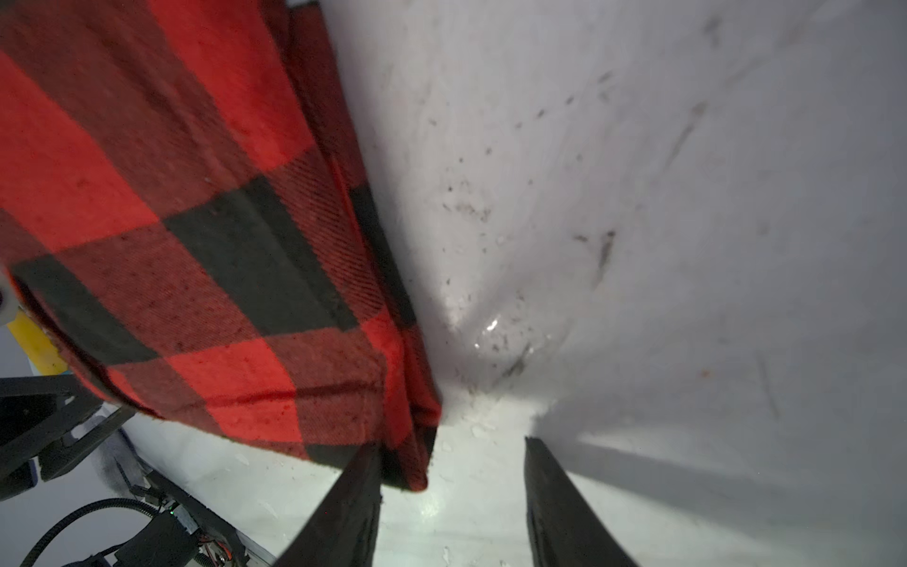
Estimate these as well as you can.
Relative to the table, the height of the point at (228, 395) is 1 in.
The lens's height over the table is 3 in.
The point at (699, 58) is 0 in above the table.
